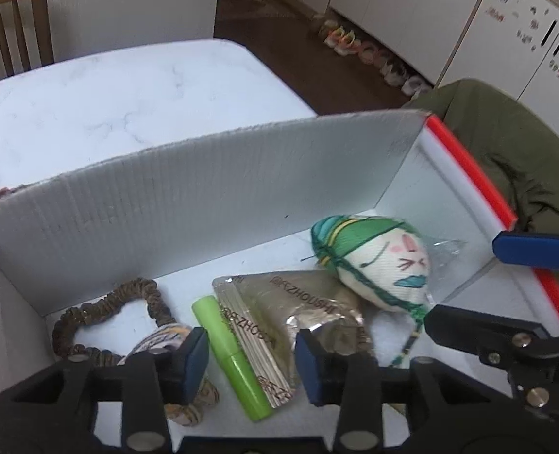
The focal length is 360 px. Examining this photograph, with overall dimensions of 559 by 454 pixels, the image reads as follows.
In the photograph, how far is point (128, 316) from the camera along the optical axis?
211 mm

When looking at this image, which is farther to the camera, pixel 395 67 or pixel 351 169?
pixel 395 67

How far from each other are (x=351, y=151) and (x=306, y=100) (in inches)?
61.98

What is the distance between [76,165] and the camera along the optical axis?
10.74 inches

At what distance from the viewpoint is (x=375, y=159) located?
0.242 meters

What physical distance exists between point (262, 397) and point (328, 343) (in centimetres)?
4.9

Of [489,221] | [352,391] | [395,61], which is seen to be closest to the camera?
[352,391]

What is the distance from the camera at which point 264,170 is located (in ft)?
0.657

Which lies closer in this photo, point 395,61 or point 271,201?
point 271,201

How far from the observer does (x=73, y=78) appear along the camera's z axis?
0.341 metres

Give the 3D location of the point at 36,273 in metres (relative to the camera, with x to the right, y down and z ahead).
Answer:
(-0.131, 0.023, 0.163)

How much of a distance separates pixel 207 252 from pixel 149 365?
0.149 m

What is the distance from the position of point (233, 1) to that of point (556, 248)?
2.773 meters

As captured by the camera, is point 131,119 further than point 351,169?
Yes

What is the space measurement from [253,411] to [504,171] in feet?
1.844

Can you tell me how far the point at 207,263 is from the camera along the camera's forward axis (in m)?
0.246

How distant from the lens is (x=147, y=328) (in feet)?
0.690

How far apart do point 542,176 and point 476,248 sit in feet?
1.339

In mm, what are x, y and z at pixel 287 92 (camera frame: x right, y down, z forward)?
(11, -150, 387)

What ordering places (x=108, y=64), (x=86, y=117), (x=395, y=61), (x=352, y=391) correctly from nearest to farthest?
(x=352, y=391), (x=86, y=117), (x=108, y=64), (x=395, y=61)

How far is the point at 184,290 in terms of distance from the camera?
0.230 m

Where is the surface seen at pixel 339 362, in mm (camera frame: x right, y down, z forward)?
(18, 39, 100)

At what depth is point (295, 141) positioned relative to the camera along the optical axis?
193 mm
